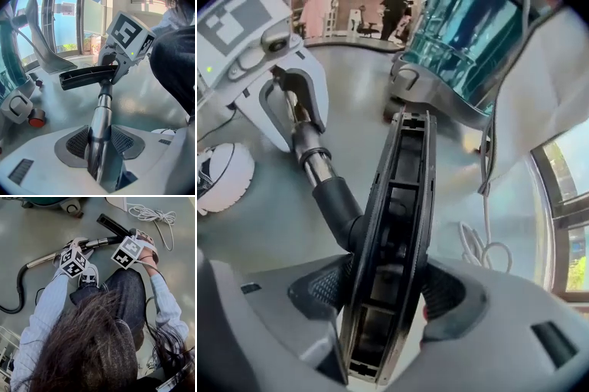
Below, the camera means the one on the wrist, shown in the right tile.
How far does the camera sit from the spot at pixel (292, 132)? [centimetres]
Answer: Maybe 10.5 centimetres.
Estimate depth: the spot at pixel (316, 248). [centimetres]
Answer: It's 11.8 centimetres away.
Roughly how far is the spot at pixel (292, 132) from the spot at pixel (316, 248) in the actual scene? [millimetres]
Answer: Approximately 150 millimetres.
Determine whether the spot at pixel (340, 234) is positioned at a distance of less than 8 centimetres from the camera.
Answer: no
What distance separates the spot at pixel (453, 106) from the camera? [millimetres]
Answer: Roughly 187 millimetres from the viewpoint.
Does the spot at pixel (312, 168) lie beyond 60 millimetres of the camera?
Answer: yes
